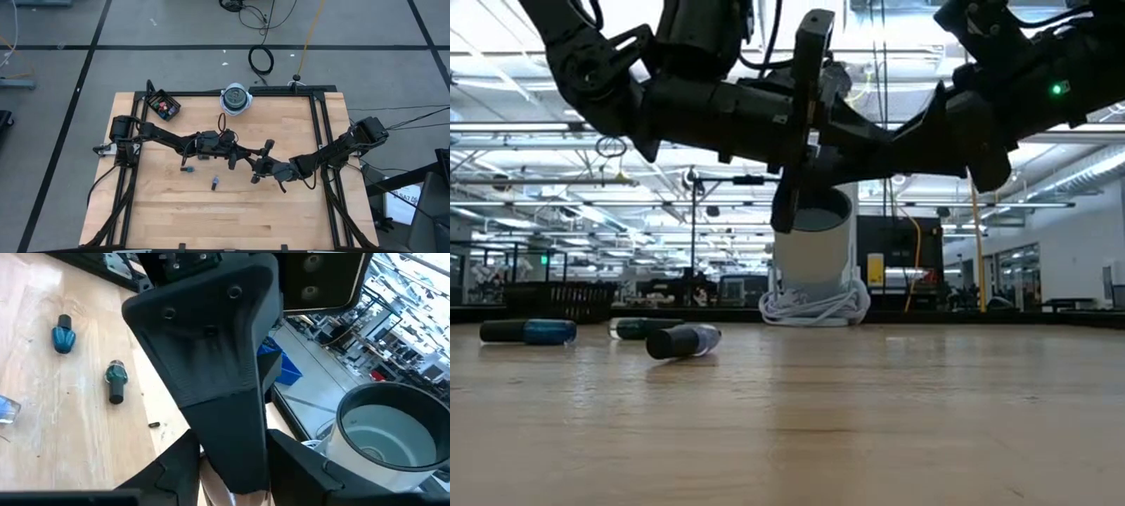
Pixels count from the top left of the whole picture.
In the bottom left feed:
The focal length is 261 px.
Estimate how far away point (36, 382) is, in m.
0.254
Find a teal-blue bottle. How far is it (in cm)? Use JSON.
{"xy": [64, 334], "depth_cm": 30.2}
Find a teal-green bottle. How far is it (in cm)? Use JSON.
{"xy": [115, 381], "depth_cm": 30.0}
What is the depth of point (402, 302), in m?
4.270
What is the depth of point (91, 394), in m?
0.283
